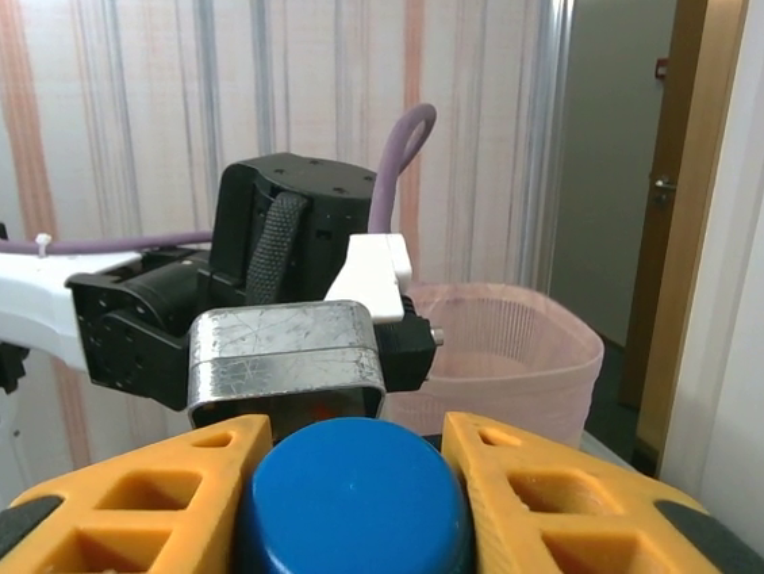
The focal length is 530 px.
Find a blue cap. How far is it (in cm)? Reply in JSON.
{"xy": [357, 508], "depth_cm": 7.0}
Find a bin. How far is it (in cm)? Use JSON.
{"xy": [506, 345], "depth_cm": 73.7}
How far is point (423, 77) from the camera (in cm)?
80.9
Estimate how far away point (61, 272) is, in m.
0.288
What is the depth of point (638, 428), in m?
0.883
